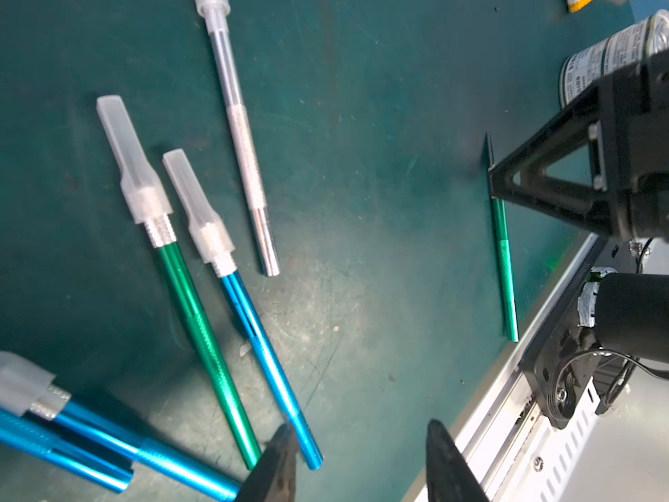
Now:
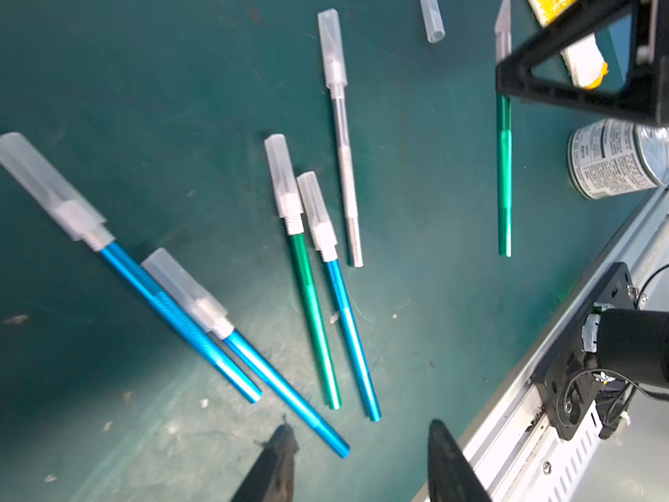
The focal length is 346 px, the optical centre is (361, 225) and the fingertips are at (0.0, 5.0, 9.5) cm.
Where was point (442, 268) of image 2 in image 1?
[399, 256]
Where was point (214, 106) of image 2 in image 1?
out of view
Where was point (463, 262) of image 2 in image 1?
[427, 242]
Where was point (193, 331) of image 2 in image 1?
out of view
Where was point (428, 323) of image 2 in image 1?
[385, 328]
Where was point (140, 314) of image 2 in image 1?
out of view
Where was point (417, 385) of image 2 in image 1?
[375, 407]
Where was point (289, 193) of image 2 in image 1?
[141, 188]
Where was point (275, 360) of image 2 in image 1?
[156, 422]
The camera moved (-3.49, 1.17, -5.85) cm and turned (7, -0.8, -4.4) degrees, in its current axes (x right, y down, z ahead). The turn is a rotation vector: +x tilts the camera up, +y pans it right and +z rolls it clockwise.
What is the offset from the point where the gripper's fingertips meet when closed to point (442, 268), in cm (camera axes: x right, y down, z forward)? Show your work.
Match in image 1: (399, 256)
Lens distortion: small
Corrected for the turn = (399, 256) rotated by (-7, 0.8, 4.4) degrees = (400, 302)
Parallax in x = 400 − 442 = -42 px
Pixels from centre = 400 − 361 = 39 px
Depth = (focal length × move right − pixels from centre × move ahead) / parallax = (346 × (-3.49) − 39 × (-5.85)) / (-42) = (-1207.54 − (-228.15)) / (-42) = -979.39 / (-42) = 23.3 cm
Right of the camera = (x − centre x) × depth / focal length = (442 − 361) × 23.3 / 346 = 5.5 cm
Down from the camera = (y − centre y) × depth / focal length = (268 − 225) × 23.3 / 346 = 2.9 cm
Offset = (right, down, depth) − fingertips = (5.5, 2.9, 23.3) − (0.0, 5.0, 9.5) = (5.5, -2.1, 13.8) cm
Is that point where the fingertips would close? no
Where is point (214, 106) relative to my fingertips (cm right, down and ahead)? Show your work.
Match in image 1: out of view, so can't triangulate
Estimated depth ≈ 16.9 cm
Right of the camera ≈ -7.2 cm
Down from the camera ≈ -5.5 cm
Offset = (right, down, depth) − fingertips = (-7.2, -5.5, 16.9) − (0.0, 5.0, 9.5) = (-7.2, -10.5, 7.4) cm
Is that point where the fingertips would close? no
